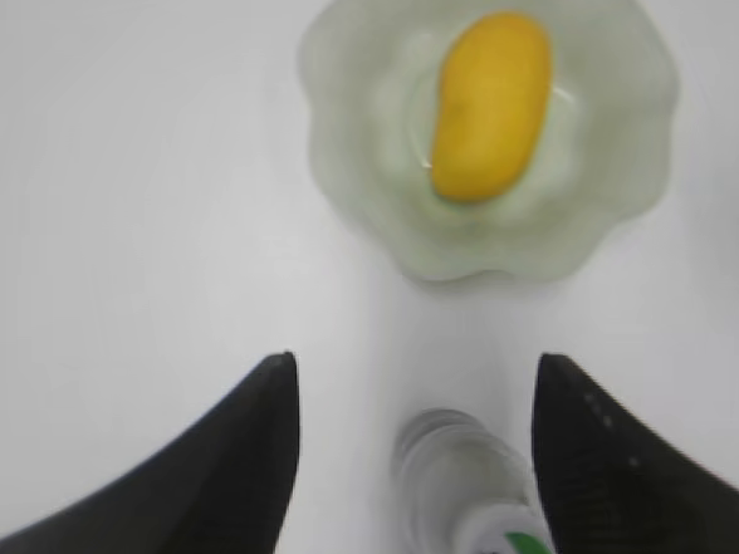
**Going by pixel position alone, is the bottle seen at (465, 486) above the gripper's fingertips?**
no

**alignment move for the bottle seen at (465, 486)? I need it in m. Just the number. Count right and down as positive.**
(0.02, 0.09)

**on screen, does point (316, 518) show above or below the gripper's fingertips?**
below

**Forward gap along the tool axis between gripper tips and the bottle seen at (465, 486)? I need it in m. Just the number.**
0.08

